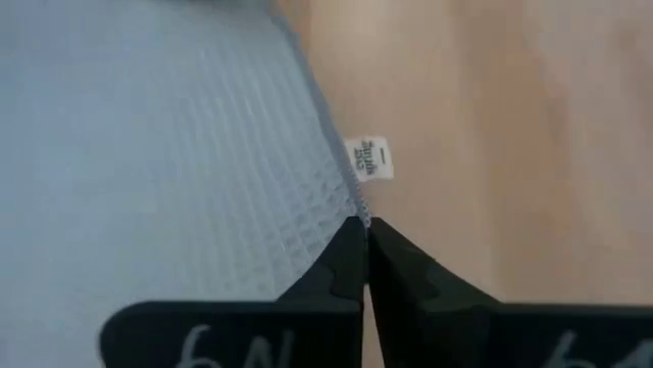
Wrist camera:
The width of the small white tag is 2.1 cm.
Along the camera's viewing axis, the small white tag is 17.2 cm out.
